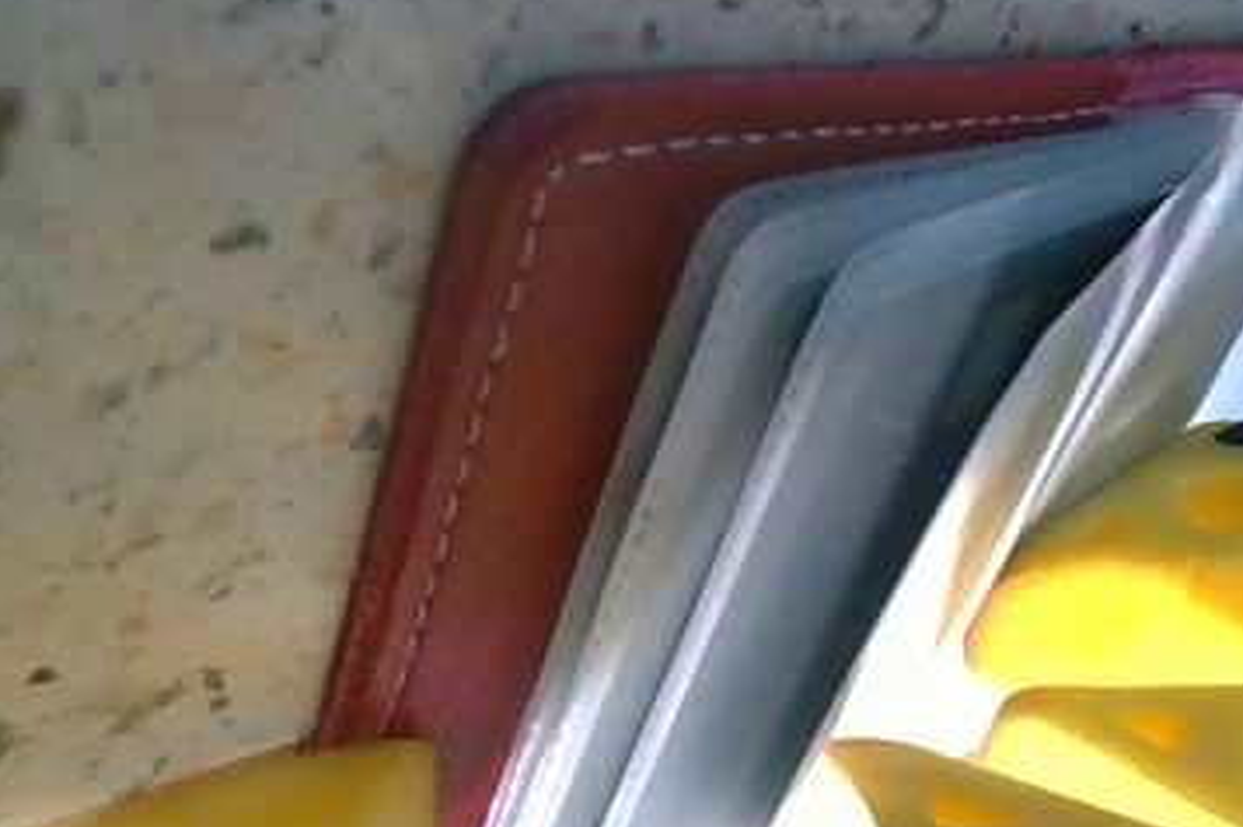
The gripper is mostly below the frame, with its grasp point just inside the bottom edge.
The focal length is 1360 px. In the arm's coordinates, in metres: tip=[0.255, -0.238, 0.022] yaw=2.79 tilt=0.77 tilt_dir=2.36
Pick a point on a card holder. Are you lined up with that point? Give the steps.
Card holder: at (535, 382)
Going straight down, the gripper lands at: (580, 765)
Error right in the picture ~ 0.002 m
Error up in the picture ~ 0.036 m
Picture right, in the arm's axes = (cos(yaw), sin(yaw)) = (cos(2.79), sin(2.79)) = (-0.939, 0.344)
Picture up, in the arm's axes = (-sin(yaw), cos(yaw)) = (-0.344, -0.939)
Move = error right * picture right + error up * picture up = 0.002 * (-0.939, 0.344) + 0.036 * (-0.344, -0.939) = (-0.014, -0.033) m
Target = tip + move = (0.255, -0.238) + (-0.014, -0.033) = (0.241, -0.271) m
Distance to move = sqrt((-0.014)**2 + (-0.033)**2) = 0.036 m
Lined up (within 0.02 m)? 0.036 >= 0.02, so no
